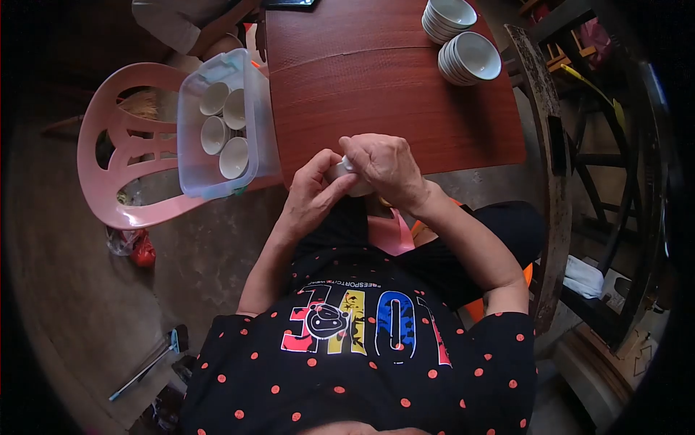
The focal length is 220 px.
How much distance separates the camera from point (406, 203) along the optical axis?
0.261m

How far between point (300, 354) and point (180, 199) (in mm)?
492

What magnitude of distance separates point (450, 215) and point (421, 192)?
0.047 metres

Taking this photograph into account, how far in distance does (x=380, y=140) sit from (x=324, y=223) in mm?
299

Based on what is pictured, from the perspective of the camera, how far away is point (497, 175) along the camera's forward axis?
0.885m

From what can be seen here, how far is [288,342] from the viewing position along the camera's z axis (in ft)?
0.684

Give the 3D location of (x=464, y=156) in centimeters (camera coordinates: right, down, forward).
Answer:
(26.2, -12.2, 42.1)

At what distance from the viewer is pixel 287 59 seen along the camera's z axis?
1.335 feet

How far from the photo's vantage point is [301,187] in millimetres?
264

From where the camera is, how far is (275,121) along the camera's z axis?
437 millimetres

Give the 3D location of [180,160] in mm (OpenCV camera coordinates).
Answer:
(-390, -126, 416)

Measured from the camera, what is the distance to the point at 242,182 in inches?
15.68

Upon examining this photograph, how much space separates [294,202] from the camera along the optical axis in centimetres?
27.1

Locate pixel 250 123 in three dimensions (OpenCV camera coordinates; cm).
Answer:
(-18.0, -17.3, 37.9)

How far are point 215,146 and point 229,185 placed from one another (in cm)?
18.1

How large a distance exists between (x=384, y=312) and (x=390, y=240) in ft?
1.098

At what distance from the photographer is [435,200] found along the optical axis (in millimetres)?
260

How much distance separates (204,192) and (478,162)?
23.92 inches
